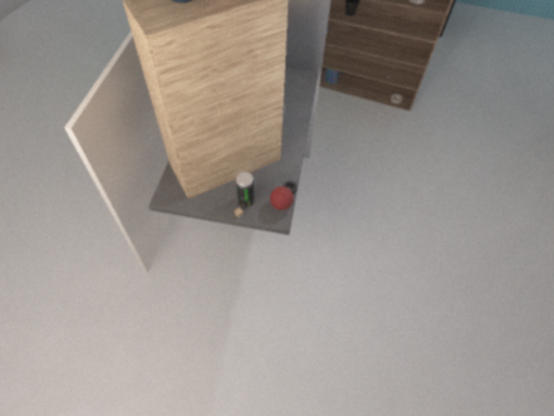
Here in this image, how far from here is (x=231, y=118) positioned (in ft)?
4.134

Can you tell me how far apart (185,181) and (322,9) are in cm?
90.5

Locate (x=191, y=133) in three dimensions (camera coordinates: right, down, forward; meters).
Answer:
(-0.263, -0.228, 1.218)

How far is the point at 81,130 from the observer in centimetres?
117.8

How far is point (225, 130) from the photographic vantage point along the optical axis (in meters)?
1.285

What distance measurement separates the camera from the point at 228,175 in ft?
4.843

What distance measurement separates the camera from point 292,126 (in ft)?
5.492

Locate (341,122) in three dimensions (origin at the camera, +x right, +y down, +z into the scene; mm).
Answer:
(399, -537, 2556)

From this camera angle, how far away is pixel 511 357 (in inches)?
71.87

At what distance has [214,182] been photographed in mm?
1467

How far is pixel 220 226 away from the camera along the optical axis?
212.0 centimetres

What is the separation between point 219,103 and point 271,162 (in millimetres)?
431

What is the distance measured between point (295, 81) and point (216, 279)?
3.292 ft

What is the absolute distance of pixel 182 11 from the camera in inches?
37.66

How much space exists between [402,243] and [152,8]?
161.5cm

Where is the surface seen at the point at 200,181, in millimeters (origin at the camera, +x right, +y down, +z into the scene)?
(-272, -94, 1419)

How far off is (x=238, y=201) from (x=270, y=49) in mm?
544

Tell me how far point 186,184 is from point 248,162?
24.1 cm
